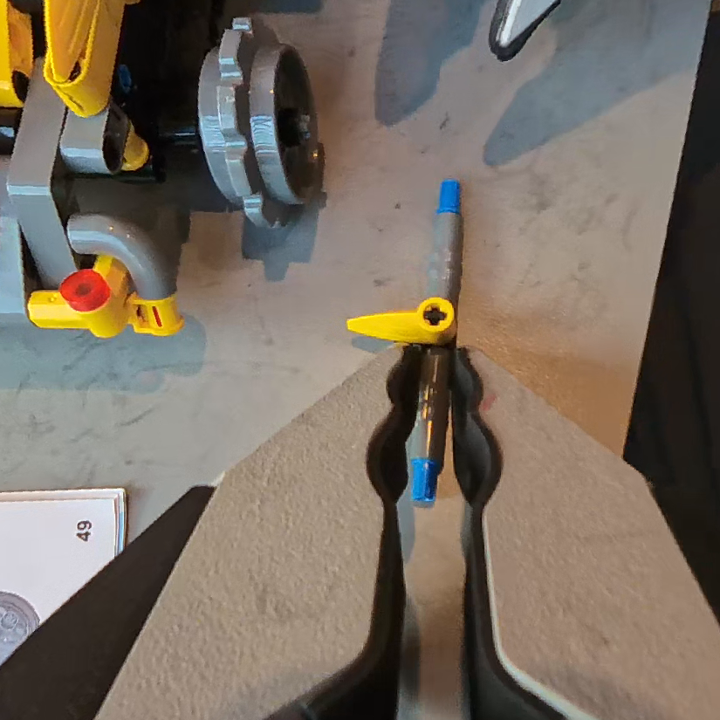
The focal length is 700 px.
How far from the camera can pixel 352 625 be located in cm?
7.4

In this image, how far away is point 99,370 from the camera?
6.50 inches

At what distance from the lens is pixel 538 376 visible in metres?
0.150

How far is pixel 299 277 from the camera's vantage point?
166 mm

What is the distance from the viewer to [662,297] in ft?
0.842

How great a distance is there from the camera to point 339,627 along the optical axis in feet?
0.243

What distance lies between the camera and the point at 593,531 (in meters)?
0.084

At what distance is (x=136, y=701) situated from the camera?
0.068 meters

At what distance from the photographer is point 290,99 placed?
15.8 cm
